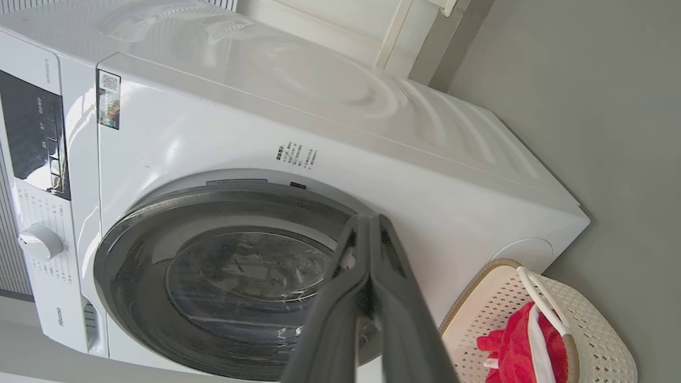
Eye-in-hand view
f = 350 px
How far away does the round knob at (40, 242) sit from the point where this was shot, in cm? Roughly is fine.
50 centimeters.
How far away does the dark control panel at (34, 133) sit from the point where this was shot, in cm? Roughly is fine.
42 centimeters.
How far away does the spot at (415, 136) sit from the point where this was shot, in cm? Roughly is fine.
49 centimeters.
How far away does the spot at (114, 239) sit from the point where this was shot, in cm? Roughly is fine.
45 centimeters.
How far away does the spot at (280, 54) sit from the point where this was shot, in cm? Roughly is fine.
58 centimeters.
